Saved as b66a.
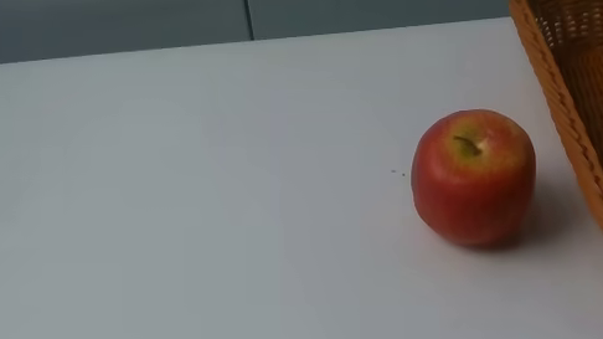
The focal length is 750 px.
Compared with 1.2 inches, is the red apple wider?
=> yep
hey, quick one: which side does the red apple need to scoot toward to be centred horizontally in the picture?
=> left
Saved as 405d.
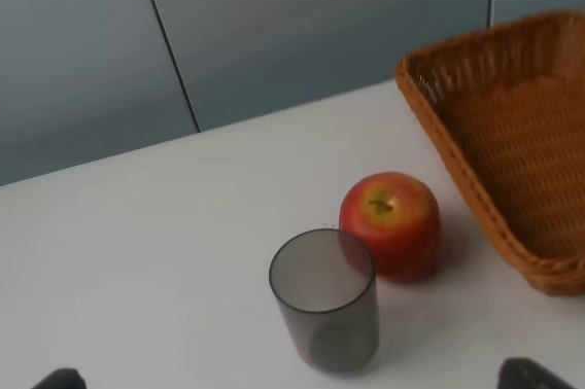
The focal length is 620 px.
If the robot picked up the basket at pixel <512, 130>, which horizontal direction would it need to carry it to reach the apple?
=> left
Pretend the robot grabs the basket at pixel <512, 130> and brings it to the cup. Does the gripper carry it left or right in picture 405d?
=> left
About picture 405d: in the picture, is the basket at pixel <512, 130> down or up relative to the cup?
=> up
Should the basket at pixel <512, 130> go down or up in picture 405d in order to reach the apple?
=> down
